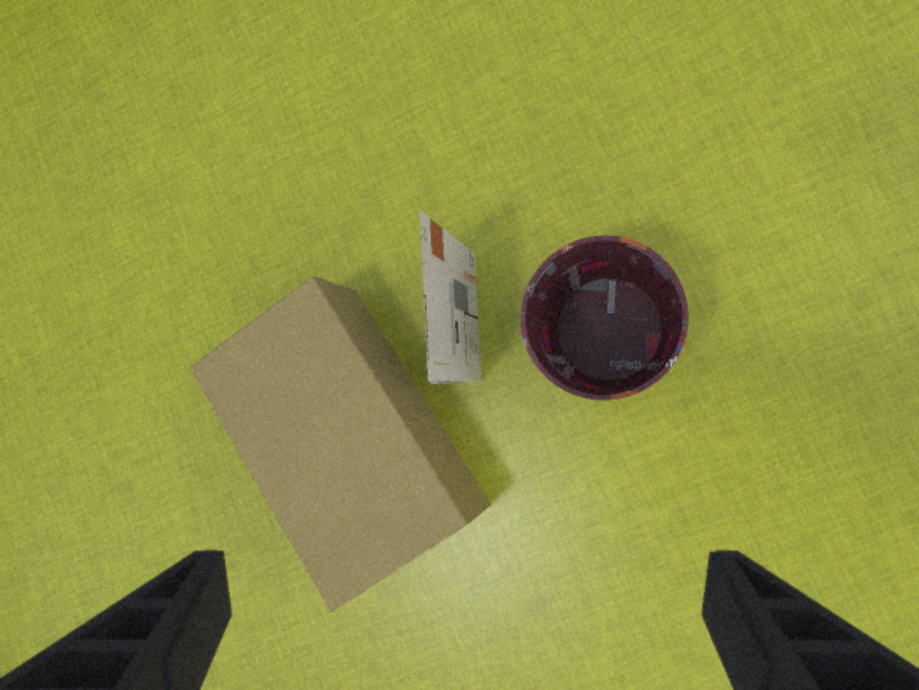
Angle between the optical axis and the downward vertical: 14°
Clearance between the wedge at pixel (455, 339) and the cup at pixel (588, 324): 3.2 cm
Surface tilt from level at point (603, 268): 80°
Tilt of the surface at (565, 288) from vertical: 11°
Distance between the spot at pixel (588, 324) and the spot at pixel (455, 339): 7.4 cm
